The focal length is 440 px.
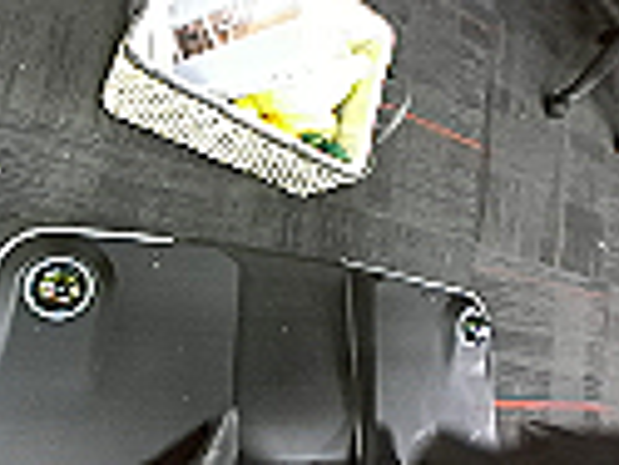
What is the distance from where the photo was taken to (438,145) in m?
1.062

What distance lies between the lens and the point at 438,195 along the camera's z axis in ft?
3.447

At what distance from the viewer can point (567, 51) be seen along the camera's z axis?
1397 mm

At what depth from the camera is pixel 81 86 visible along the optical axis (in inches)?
25.67

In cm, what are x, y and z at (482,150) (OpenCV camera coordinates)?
(43.9, -20.7, 115.0)

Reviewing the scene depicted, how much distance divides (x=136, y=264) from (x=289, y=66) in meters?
0.315

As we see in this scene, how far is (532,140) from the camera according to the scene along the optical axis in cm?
126.8

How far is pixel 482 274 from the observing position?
3.662ft

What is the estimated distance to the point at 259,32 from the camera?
0.579 meters

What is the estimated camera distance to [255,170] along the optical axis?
2.501 feet

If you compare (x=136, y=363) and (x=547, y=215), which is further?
(x=547, y=215)

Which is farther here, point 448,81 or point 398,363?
point 448,81

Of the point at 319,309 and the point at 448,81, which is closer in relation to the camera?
the point at 319,309

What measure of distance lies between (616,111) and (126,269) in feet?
5.604

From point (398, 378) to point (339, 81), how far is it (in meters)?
0.448

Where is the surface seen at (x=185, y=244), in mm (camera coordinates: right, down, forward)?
(-129, 13, 457)

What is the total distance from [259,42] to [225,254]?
0.292 m

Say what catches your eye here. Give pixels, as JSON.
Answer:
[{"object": "basket", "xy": [255, 106]}]
